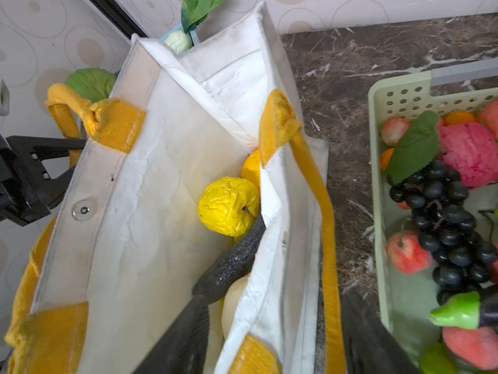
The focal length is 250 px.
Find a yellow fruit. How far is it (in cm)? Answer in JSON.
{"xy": [227, 206], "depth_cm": 27.2}
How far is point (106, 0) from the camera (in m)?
0.568
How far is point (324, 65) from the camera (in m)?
0.435
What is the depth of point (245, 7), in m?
0.501
